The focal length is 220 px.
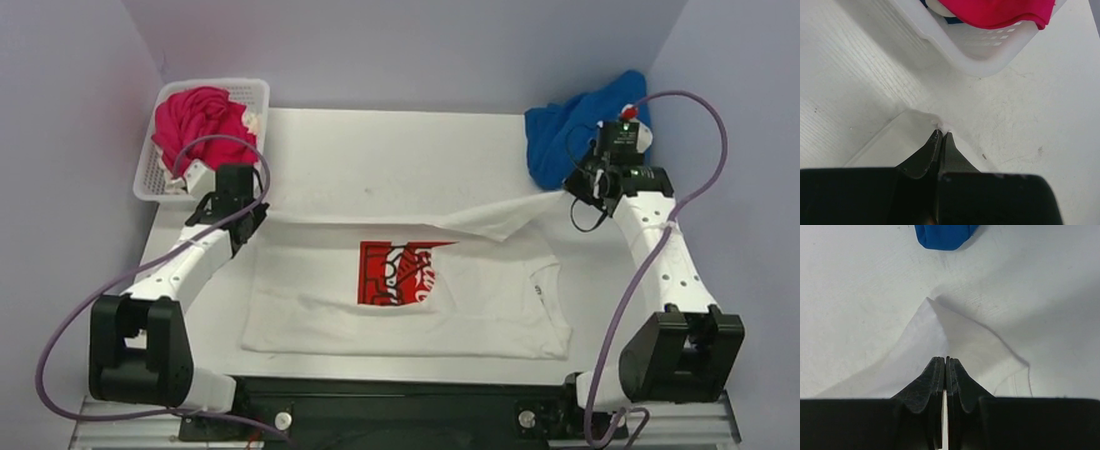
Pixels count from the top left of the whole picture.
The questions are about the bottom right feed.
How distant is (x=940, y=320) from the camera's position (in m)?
0.342

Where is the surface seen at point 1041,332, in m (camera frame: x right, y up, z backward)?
(0.126, 0.007, -0.305)

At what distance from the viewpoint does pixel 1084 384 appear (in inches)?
11.70

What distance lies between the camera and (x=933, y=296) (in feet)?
1.129

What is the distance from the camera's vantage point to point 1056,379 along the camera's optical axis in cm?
30.7

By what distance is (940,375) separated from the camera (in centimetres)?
10.6

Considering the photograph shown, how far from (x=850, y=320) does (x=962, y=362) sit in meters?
0.220

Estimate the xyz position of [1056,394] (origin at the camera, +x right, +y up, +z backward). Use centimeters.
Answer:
(14.8, -8.0, -30.9)

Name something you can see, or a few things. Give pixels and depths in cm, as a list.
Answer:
- white cloth (935,336): 34.7 cm

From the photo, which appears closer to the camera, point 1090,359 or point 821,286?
point 1090,359

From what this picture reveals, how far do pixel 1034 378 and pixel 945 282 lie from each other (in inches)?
7.54

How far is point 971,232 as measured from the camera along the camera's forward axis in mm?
292

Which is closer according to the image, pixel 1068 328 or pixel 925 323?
pixel 1068 328

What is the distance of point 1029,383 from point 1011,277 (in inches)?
5.99

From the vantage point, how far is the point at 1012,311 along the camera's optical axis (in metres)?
0.313

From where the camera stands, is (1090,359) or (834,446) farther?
(1090,359)

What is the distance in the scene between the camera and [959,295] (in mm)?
332

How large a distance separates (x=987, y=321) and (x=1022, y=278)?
76 millimetres
